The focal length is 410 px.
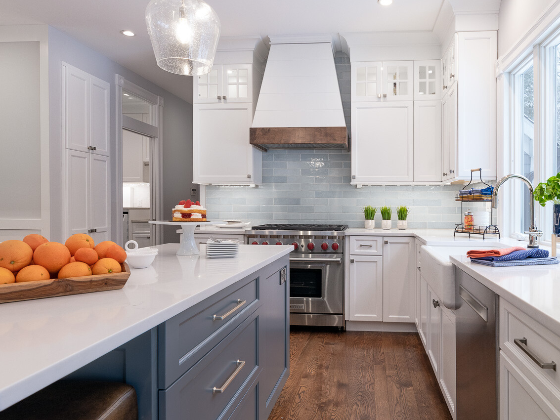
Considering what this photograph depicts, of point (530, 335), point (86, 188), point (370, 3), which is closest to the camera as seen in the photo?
point (530, 335)

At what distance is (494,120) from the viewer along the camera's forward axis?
3051mm

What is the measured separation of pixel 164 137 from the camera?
6.18 metres

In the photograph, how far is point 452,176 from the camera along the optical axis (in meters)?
3.27

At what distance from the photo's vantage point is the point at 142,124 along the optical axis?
18.5 ft

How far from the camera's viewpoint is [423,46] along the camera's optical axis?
3.80 m

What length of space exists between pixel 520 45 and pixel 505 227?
4.38 feet

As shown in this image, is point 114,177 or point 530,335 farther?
point 114,177

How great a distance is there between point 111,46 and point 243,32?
1.51 metres

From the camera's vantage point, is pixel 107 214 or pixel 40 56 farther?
pixel 107 214

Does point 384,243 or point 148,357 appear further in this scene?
point 384,243

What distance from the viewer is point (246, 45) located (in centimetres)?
420

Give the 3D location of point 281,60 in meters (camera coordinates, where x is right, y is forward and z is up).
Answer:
(0.04, 4.08, 1.48)

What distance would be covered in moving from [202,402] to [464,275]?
113 centimetres

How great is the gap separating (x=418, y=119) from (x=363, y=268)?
5.01 feet

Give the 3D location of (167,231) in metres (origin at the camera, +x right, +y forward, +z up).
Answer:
(-1.57, 6.25, -0.32)

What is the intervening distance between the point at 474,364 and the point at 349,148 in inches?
120

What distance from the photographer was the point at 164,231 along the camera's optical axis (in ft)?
20.2

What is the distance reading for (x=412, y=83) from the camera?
150 inches

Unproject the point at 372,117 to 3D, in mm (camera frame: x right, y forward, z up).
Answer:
(918, 3884, 903)

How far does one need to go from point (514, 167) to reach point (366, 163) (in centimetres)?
139

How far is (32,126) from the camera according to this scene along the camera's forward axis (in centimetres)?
421

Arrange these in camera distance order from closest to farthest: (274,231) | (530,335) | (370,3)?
(530,335) < (370,3) < (274,231)
